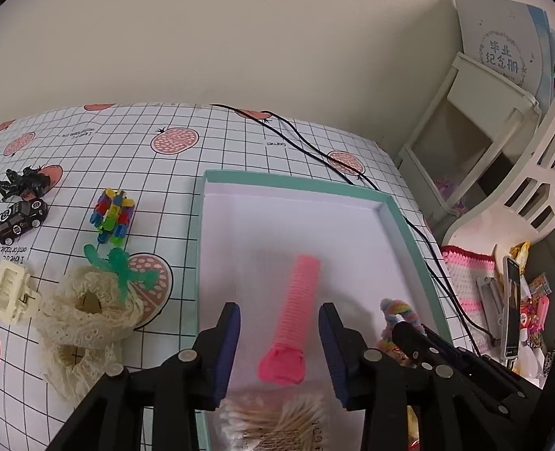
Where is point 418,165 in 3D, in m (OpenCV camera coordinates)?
(0.303, -0.136, 0.460)

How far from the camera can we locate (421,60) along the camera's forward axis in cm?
36.3

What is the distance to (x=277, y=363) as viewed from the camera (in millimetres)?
139

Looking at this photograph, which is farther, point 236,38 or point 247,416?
point 236,38

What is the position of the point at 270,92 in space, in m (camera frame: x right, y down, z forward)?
(-0.013, -0.257, 0.427)

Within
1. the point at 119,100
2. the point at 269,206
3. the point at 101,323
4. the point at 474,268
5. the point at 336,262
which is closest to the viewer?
the point at 101,323

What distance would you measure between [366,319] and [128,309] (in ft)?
0.666

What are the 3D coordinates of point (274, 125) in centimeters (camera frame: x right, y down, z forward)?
(-0.4, -17.0, 39.6)

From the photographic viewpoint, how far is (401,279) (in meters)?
0.253

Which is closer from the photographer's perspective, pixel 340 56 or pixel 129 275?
pixel 129 275

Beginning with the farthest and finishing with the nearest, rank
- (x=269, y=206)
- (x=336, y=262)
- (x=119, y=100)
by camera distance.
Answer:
(x=119, y=100) → (x=269, y=206) → (x=336, y=262)

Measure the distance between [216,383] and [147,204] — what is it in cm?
21.2

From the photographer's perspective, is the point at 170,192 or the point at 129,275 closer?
the point at 129,275

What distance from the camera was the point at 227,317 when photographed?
10.2cm

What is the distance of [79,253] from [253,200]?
189 millimetres

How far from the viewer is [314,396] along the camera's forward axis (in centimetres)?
13.8

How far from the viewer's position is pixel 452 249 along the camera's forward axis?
31.2 cm

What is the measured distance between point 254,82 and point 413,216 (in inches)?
14.36

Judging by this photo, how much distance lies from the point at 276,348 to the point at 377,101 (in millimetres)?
508

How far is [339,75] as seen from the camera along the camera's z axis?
0.407 m

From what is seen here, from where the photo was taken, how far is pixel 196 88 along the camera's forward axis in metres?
0.399

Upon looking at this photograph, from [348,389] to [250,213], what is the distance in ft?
0.673

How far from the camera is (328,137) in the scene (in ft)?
1.375
